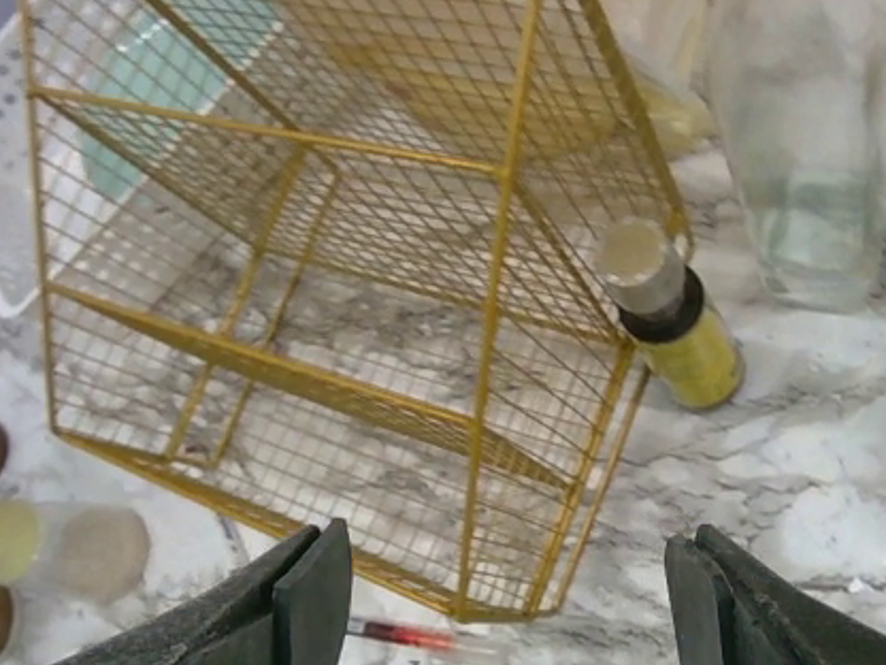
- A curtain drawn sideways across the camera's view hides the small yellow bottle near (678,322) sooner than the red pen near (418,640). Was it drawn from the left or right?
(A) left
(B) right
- (B) right
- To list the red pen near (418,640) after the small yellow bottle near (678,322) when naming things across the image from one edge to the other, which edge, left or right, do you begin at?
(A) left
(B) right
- (B) right
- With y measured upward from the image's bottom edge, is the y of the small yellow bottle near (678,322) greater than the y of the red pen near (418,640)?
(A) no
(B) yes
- (B) yes
